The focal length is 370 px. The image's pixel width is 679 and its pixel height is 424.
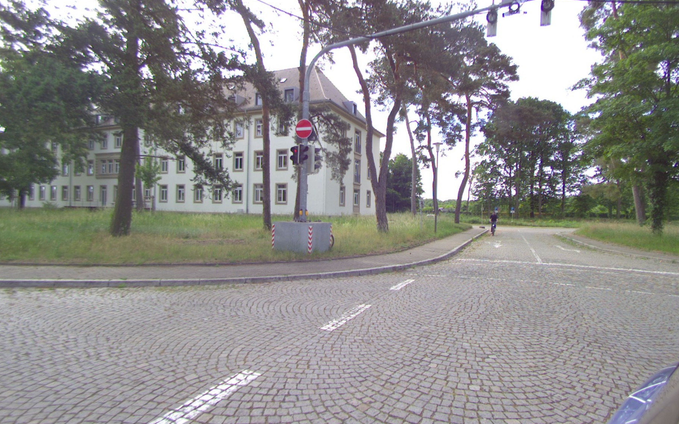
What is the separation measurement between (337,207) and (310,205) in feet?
11.0

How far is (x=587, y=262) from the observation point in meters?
12.2

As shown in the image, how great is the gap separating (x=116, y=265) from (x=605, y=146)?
24.1 m

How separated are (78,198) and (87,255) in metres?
54.8

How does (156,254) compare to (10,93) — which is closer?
(10,93)

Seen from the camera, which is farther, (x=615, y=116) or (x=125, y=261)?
(x=615, y=116)

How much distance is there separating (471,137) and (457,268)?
97.8ft

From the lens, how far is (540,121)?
3261cm

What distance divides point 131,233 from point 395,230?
1125cm

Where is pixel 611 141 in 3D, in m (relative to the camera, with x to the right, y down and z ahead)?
(14.67, -3.65, 20.04)

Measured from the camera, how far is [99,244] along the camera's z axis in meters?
11.6

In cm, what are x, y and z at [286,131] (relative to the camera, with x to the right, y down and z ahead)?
(-207, -301, 1460)

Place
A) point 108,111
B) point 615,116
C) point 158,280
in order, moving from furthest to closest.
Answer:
point 615,116
point 108,111
point 158,280

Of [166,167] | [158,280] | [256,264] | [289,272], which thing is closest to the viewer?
[158,280]

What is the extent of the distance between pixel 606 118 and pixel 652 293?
1275cm

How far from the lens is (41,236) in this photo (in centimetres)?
1163

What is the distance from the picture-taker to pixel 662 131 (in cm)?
1835

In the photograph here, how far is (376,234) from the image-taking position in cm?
1643

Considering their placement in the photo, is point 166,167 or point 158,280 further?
point 166,167

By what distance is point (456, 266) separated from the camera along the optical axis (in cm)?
1099

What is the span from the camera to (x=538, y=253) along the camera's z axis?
14656 mm

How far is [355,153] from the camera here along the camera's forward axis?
44283mm

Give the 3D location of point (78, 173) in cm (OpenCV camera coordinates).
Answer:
(-3787, -532, 5431)
